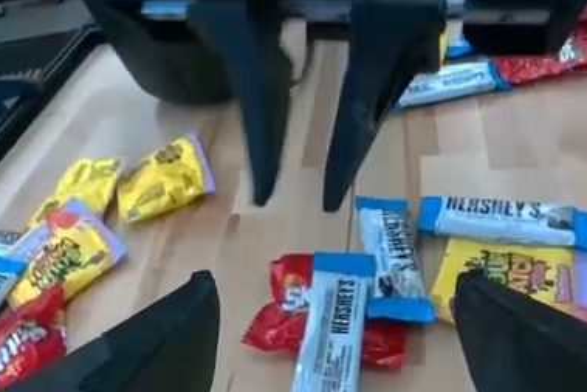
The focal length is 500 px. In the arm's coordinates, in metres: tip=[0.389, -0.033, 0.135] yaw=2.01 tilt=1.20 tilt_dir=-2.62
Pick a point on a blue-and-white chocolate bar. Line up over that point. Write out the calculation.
Blue-and-white chocolate bar: at (324, 341)
Spot straight below the gripper: below the image
Offset right in the image ≈ -0.022 m
Offset up in the image ≈ 0.068 m
Image right, in the arm's axes = (cos(yaw), sin(yaw)) = (cos(2.01), sin(2.01)) = (-0.425, 0.905)
Image up, in the arm's axes = (-sin(yaw), cos(yaw)) = (-0.905, -0.425)
Move = offset right × image right + offset up × image up = -0.022 × (-0.425, 0.905) + 0.068 × (-0.905, -0.425) = (-0.052, -0.049) m
Goal = tip + move = (0.389, -0.033) + (-0.052, -0.049) = (0.337, -0.082) m
Length of the move = √((-0.052)² + (-0.049)²) = 0.071 m
Lined up before moving (within 0.02 m)? 0.071 ≥ 0.02, so no
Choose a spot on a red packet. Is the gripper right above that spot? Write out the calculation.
Red packet: at (293, 329)
Spot straight below the gripper: below the image
Offset right in the image ≈ -0.039 m
Offset up in the image ≈ 0.081 m
Image right, in the arm's axes = (cos(yaw), sin(yaw)) = (cos(2.01), sin(2.01)) = (-0.425, 0.905)
Image up, in the arm's axes = (-sin(yaw), cos(yaw)) = (-0.905, -0.425)
Move = offset right × image right + offset up × image up = -0.039 × (-0.425, 0.905) + 0.081 × (-0.905, -0.425) = (-0.057, -0.070) m
Goal = tip + move = (0.389, -0.033) + (-0.057, -0.070) = (0.332, -0.103) m
Length of the move = √((-0.057)² + (-0.070)²) = 0.090 m
Lined up (within 0.02 m)? 0.090 ≥ 0.02, so no
